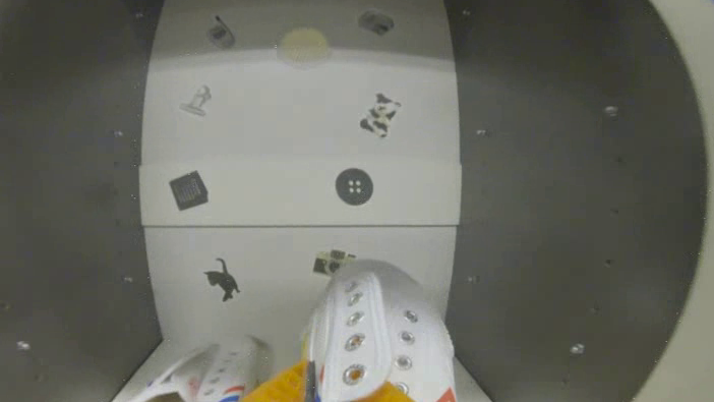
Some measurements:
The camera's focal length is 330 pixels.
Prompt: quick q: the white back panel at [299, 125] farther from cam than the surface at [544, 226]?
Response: Yep

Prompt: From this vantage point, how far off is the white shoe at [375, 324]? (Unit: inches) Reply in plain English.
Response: Measured from the camera, the white shoe at [375, 324] is 5.7 in away.

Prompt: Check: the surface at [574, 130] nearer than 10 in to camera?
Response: Yep

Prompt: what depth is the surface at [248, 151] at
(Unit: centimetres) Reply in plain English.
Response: The surface at [248, 151] lies at roughly 32.0 cm from the camera.

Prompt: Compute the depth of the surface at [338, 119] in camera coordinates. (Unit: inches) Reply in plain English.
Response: The distance from the camera to the surface at [338, 119] is 13.3 in.

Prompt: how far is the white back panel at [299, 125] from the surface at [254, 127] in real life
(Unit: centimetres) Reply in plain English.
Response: Straight-line distance, the surface at [254, 127] to the white back panel at [299, 125]: 4.7 cm.

